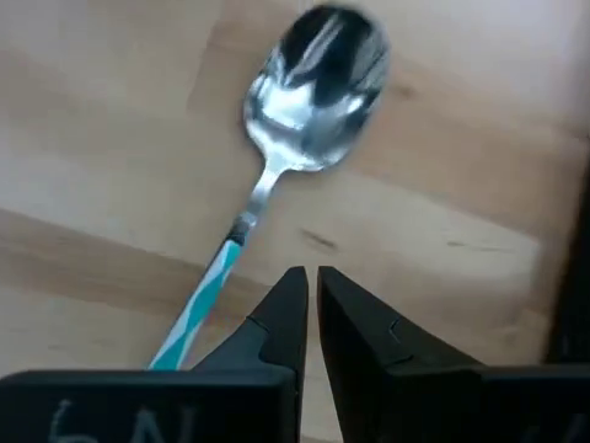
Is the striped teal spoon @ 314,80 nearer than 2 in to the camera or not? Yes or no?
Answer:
no
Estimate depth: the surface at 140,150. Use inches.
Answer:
4.7 in
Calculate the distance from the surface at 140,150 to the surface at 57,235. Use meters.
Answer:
0.035 m
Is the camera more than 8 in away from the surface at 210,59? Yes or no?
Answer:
no
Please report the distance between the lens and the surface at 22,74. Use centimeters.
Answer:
11.2 cm
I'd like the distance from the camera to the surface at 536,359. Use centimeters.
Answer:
15.2 cm
